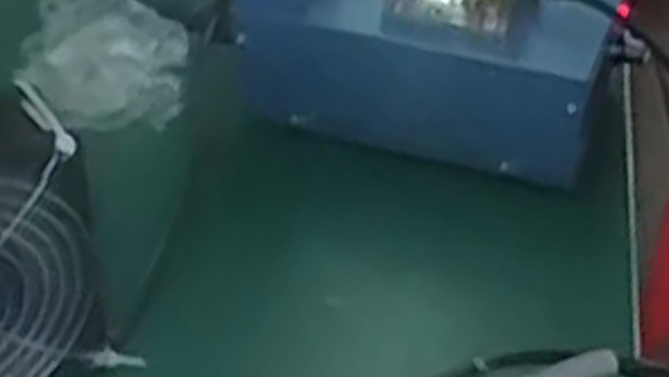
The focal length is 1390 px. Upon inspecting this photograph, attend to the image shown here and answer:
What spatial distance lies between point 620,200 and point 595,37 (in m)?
0.08

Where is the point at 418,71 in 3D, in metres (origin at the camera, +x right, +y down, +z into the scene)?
(0.040, -0.055, 0.657)

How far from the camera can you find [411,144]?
68.0cm

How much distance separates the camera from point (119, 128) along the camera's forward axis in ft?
2.35

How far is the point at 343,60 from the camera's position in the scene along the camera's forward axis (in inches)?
26.34

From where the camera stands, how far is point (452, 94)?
658mm

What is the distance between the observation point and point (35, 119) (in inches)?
20.30

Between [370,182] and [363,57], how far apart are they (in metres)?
0.07

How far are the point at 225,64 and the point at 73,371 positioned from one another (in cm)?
19.8

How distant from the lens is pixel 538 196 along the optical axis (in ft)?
2.19

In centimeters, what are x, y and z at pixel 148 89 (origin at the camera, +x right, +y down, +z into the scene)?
(-9.5, -5.0, 71.4)

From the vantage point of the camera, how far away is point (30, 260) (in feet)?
1.71

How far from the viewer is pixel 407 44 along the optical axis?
652 mm

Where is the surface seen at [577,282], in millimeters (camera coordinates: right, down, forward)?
(118, 46, 674)

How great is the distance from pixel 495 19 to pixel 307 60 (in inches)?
3.67

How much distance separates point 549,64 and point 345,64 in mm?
98

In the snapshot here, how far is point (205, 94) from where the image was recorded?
0.70 metres

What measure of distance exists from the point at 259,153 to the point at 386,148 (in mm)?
66
